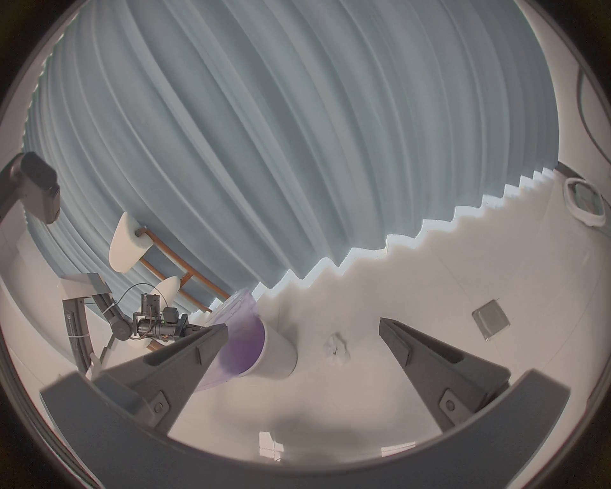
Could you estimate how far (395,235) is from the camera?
74.0 centimetres

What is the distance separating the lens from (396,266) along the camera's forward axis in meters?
0.683

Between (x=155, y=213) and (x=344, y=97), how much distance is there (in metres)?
0.855

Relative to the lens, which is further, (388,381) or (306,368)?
(306,368)

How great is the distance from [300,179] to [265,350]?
55.3cm

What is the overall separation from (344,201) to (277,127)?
36.3 centimetres

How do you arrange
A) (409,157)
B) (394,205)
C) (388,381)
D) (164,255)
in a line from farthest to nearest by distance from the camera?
(164,255)
(394,205)
(409,157)
(388,381)

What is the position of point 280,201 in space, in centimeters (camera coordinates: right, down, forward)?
(-10.0, -17.7, 65.9)

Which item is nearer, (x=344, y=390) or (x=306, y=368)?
(x=344, y=390)

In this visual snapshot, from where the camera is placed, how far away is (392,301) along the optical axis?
583mm

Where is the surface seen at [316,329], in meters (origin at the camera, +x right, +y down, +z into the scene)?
(0.051, 0.356, 0.648)

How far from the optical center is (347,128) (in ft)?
1.419

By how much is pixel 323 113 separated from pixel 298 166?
0.186 m

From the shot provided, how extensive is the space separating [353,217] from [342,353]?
52.9 cm

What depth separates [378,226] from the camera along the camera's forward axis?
0.662m

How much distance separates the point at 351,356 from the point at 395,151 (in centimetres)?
74.7

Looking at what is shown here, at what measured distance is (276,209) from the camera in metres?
0.662

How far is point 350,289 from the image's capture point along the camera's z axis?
718 mm

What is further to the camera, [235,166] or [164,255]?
[164,255]

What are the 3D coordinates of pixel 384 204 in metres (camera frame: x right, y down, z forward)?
(0.329, -0.167, 0.631)

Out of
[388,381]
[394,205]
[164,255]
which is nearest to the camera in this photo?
[388,381]

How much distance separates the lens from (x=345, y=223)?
2.345ft

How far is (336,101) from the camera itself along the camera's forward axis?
0.382 metres
